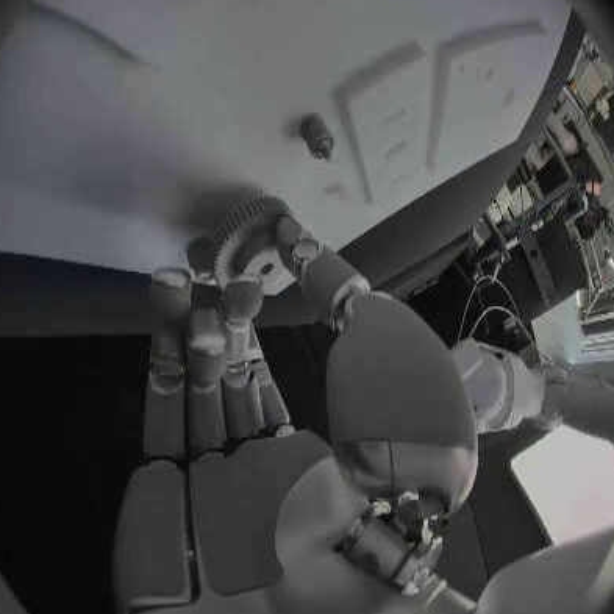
the short peg at (316, 133) depth (from camera) = 9.1 cm
point (317, 228) distance from viewpoint = 19.5 cm
further back: point (186, 225) or point (221, 127) = point (186, 225)
point (208, 139) depth (from camera) = 8.0 cm
distance point (186, 225) to the short peg at (316, 133) = 9.0 cm
distance camera to point (135, 160) = 6.6 cm
